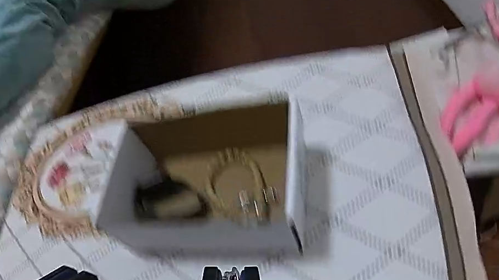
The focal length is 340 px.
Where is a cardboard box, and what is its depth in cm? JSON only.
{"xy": [182, 147], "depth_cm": 37.2}
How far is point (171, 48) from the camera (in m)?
1.295
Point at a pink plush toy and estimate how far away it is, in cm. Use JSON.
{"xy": [484, 100], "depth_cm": 55.4}
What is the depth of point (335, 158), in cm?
32.4
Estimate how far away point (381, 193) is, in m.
0.291
